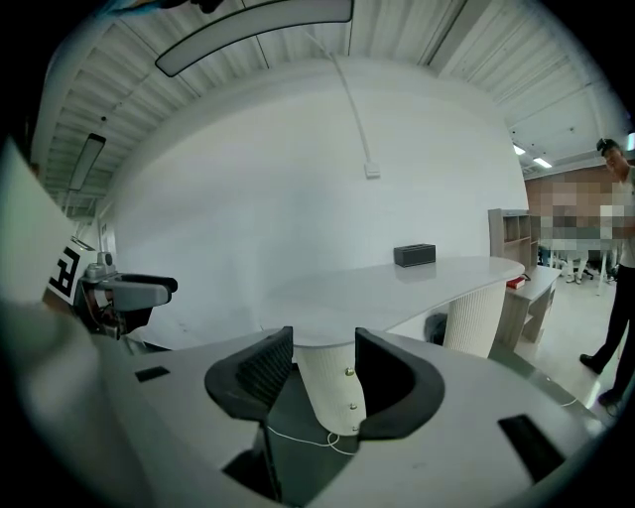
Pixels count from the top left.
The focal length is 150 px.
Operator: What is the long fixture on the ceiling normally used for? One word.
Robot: Lighting
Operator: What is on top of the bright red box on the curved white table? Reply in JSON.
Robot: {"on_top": null, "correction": "The box on the curved table is dark grey or black, not bright red, and nothing is on top of it."}
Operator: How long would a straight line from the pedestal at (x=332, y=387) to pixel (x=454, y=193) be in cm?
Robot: 133.1
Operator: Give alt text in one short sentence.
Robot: A wide-angle view past black gripper fingers shows a curved white table against a white wall, with a person standing at the right.
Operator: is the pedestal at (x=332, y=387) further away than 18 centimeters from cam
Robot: yes
